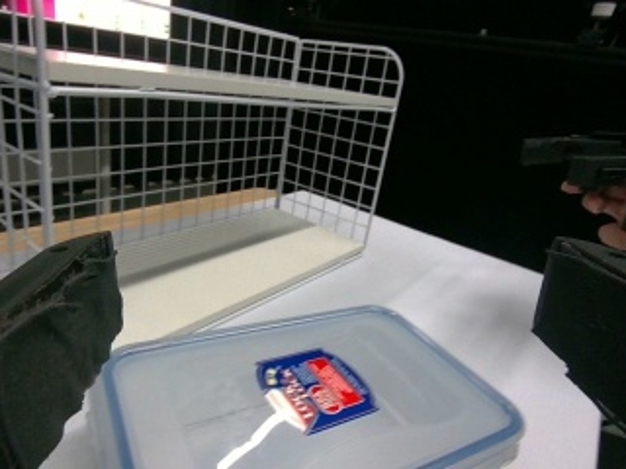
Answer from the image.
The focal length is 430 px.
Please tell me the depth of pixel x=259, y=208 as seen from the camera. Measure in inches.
26.0
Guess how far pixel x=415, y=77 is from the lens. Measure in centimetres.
121.1
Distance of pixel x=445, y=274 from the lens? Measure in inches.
21.9
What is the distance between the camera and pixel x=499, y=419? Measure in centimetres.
22.0
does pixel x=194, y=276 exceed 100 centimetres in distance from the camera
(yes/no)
no
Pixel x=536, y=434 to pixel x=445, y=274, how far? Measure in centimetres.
26.2
